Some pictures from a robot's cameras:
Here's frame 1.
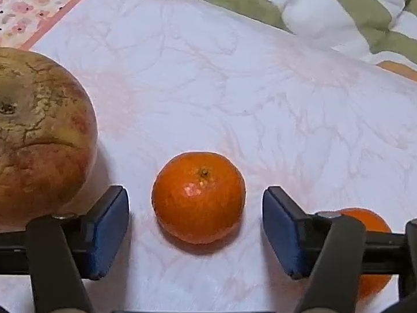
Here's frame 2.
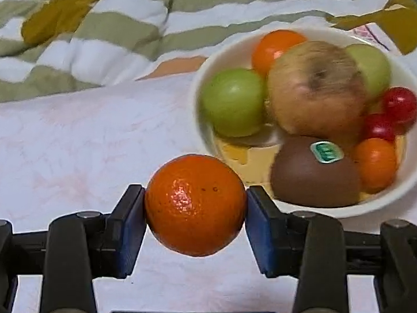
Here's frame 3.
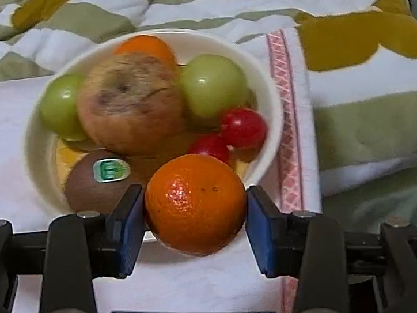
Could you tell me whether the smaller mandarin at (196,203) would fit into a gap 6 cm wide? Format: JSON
{"answer": true}
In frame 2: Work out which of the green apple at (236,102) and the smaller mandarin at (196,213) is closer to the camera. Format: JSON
{"answer": "smaller mandarin"}
